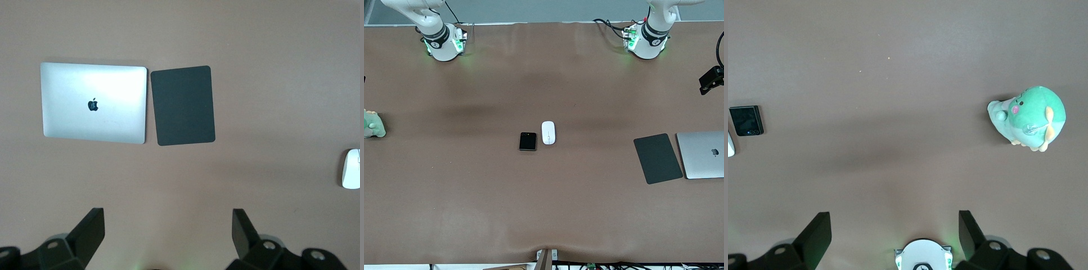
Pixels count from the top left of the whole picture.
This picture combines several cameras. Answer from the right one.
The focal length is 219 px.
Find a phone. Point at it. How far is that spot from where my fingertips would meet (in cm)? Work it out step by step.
Where the fingertips would meet: at (894, 214), depth ~ 16.4 cm
Phone: at (746, 120), depth ~ 60.1 cm
Forward = object depth - fingertip depth = 60.1 - 16.4 = 43.7 cm
Right of the fingertips ~ -44.2 cm
Down from the fingertips ~ -10.1 cm
Distance = sqrt(forward**2 + right**2 + down**2) = sqrt(43.7**2 + (-44.2)**2 + (-10.1)**2) = 63.0 cm
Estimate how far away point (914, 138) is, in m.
0.614
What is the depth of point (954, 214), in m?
0.673
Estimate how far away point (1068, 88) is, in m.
0.563
